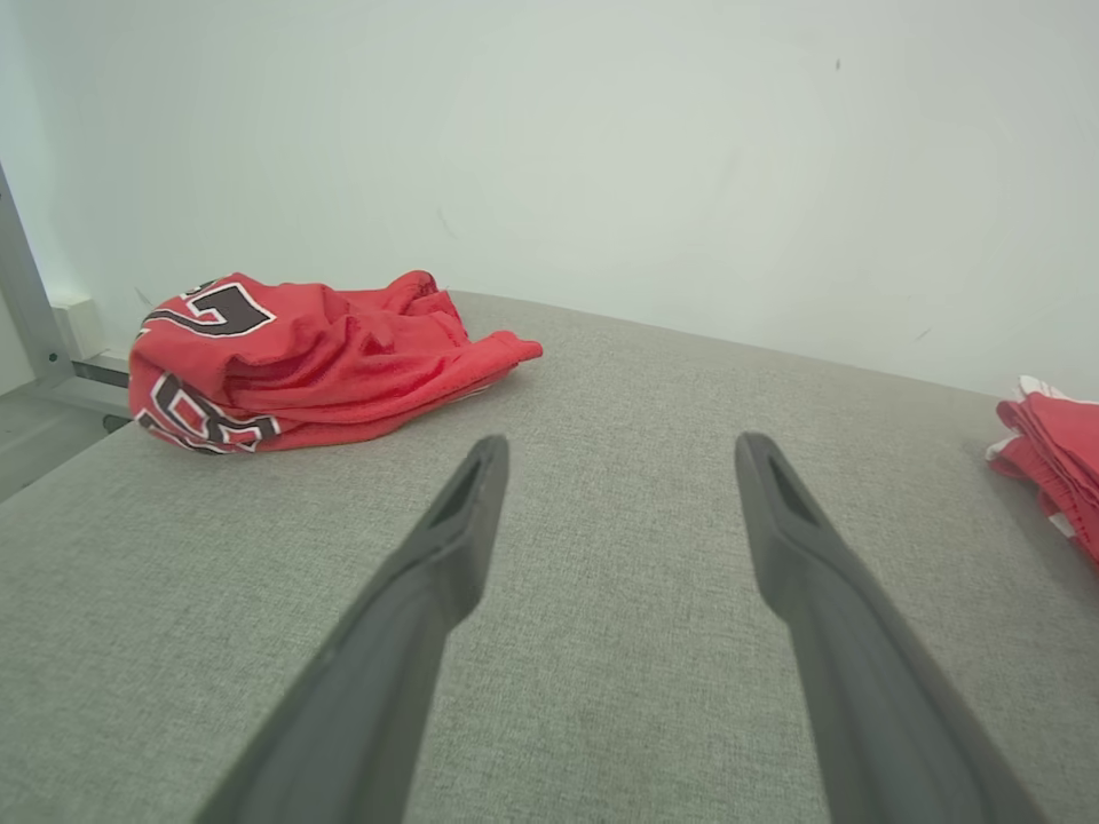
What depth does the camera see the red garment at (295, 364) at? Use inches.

10.8 inches

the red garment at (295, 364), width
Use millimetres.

83 millimetres

